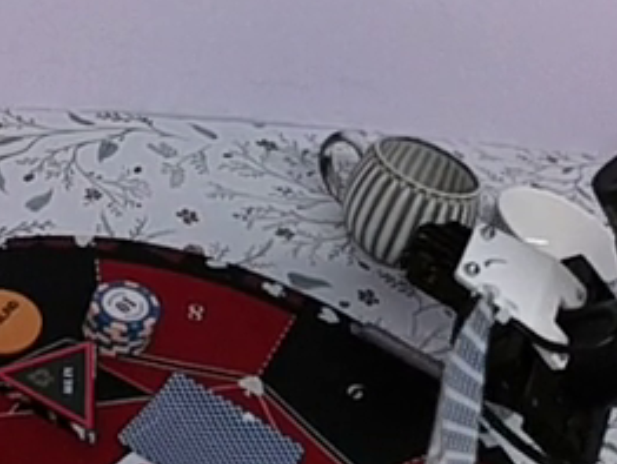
Estimate how far from the lens point (418, 439) is. Answer in inches. Round it.
=> 18 inches
I'd like the distance from the camera to point (234, 71). Answer in inches. Round it.
=> 27 inches
If you measured straight from point (234, 71) to point (578, 229) with a ruler, what would you get? Answer in inches. Round it.
=> 13 inches
Depth of point (290, 366) from the viewer? Answer in inches. Round it.
=> 19 inches
I need to know: is point (163, 121) over 20 inches from the camera?
=> yes
farther from camera: point (448, 67) or point (578, 229)?
=> point (448, 67)
Quick one: depth of point (304, 10)? Answer in inches. Round it.
=> 27 inches
